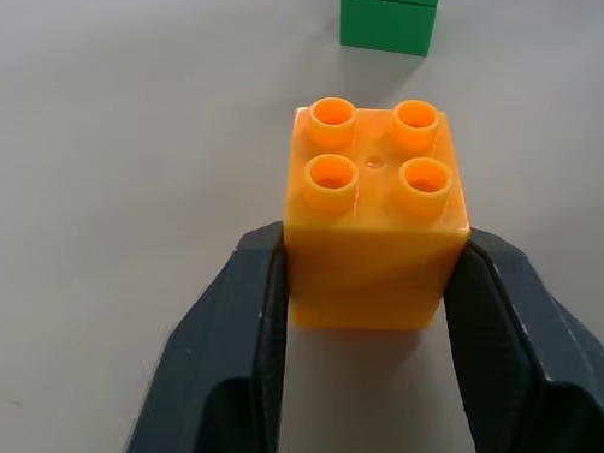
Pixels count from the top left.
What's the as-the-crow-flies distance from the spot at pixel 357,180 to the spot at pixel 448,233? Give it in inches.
0.7 inches.
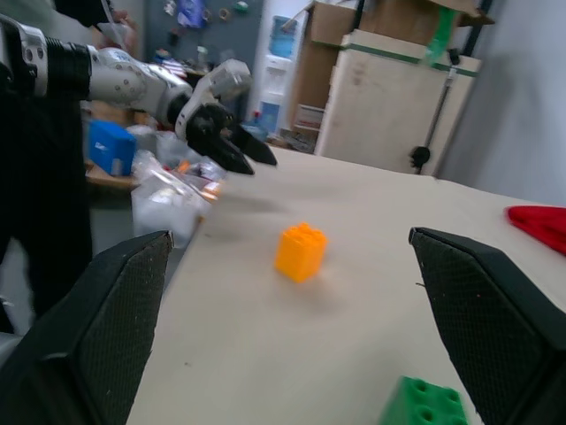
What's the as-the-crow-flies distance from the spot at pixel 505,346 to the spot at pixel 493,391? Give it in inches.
0.4 inches.
